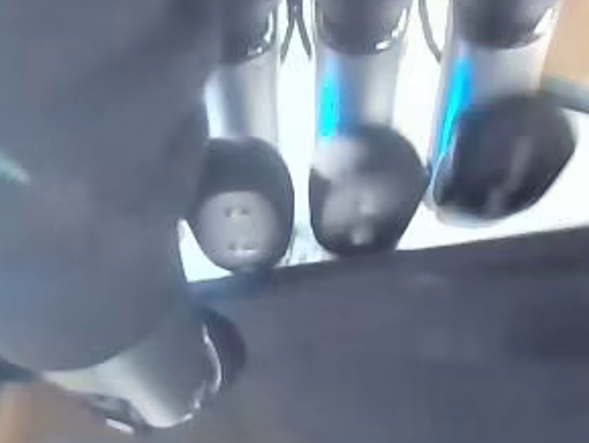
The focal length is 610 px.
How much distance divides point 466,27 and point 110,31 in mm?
61

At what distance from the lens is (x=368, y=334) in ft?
0.397

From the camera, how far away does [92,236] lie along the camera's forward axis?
7.6 centimetres

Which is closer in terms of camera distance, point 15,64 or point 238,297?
point 15,64

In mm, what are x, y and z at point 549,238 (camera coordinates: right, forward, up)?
(47, 113, -3)

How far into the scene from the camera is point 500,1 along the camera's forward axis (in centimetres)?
9.2

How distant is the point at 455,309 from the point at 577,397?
1.05 inches

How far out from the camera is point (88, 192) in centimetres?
7.2

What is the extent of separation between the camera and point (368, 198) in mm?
118

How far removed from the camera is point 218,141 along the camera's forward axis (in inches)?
4.63

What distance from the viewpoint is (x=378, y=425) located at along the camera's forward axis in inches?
4.76

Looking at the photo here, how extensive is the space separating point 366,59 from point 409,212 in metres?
0.029

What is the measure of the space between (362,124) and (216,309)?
48 millimetres

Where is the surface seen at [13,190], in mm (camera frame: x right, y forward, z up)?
(-30, 66, 3)

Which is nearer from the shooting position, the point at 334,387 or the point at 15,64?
the point at 15,64

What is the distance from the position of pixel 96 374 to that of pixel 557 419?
83mm

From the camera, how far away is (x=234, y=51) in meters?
0.110

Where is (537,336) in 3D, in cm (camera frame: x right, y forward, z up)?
(4.5, 11.3, -2.1)

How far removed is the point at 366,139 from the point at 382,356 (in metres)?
0.042

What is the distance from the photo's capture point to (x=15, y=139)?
0.207 feet
